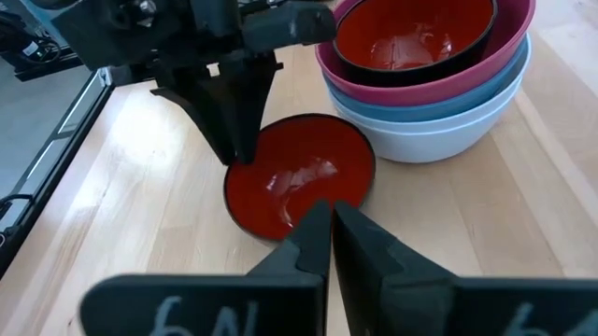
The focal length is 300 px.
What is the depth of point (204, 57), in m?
0.20
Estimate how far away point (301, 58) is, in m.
0.44
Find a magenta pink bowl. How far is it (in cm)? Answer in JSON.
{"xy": [431, 92], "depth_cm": 19.2}
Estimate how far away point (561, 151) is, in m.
0.26
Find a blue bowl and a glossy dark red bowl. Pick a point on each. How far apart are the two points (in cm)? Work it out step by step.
Blue bowl: pixel (434, 111), depth ≈ 20.4 cm
Glossy dark red bowl: pixel (312, 166), depth ≈ 26.4 cm
Gap across the image ≈ 8.8 cm
Depth gap = 26.4 − 20.4 = 6.0 cm
Distance = √(gap across the image² + depth gap²) = √(8.8² + 6.0²) = 10.7 cm
